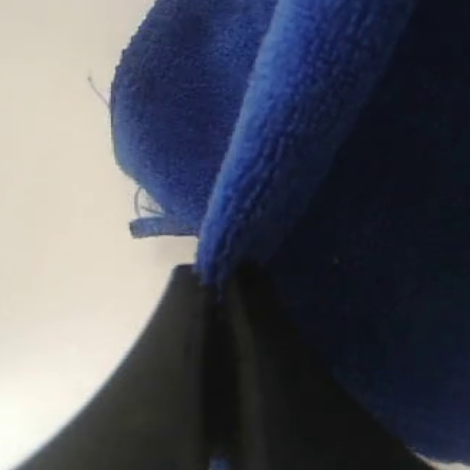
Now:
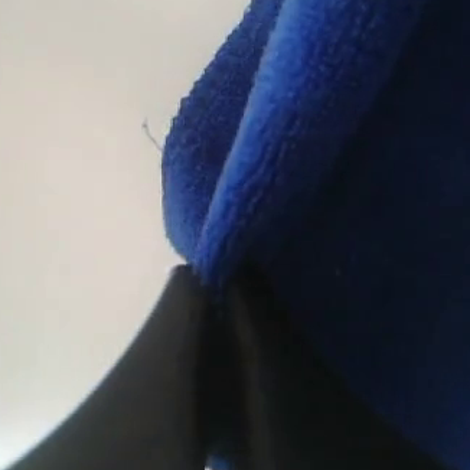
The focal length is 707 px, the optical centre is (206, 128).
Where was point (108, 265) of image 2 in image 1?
[5, 162]
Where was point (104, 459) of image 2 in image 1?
on the gripper
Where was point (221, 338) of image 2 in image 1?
on the gripper
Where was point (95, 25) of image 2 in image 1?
out of view
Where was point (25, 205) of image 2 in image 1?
out of view
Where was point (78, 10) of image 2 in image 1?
out of view
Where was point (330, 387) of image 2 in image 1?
on the gripper
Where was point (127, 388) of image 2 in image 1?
on the gripper
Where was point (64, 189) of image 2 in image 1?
out of view
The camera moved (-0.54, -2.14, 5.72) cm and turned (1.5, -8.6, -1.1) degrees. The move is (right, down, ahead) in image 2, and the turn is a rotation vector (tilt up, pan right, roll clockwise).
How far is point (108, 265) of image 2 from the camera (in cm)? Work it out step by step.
Match in image 1: (5, 162)
Lens distortion: small
Without the rotation = (5, 162) rotated by (-1.5, 8.6, 1.1) degrees = (115, 177)
Parallax in y = 177 − 265 = -88 px
Pixels from centre = 177 − 128 = 49 px
Depth = (focal length × move down − pixels from centre × move ahead) / parallax = (707 × (-2.14) − 49 × 5.72) / (-88) = (-1512.98 − 280.28) / (-88) = -1793.26 / (-88) = 20.4 cm
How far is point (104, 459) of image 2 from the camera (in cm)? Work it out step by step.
Match in image 1: it moves with the camera, so can't triangulate
Depth by eye ≈ 6.6 cm
